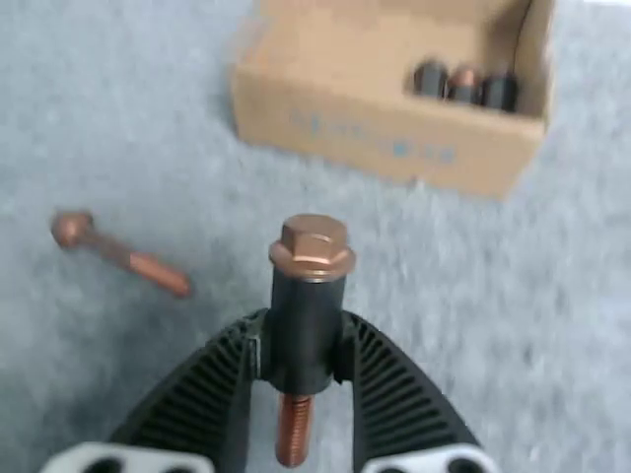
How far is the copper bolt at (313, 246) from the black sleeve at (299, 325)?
2.0 cm

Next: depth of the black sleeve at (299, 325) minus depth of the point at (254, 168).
-14.5 cm

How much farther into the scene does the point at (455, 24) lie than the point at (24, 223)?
8.8 cm

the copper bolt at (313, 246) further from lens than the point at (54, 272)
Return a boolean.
false

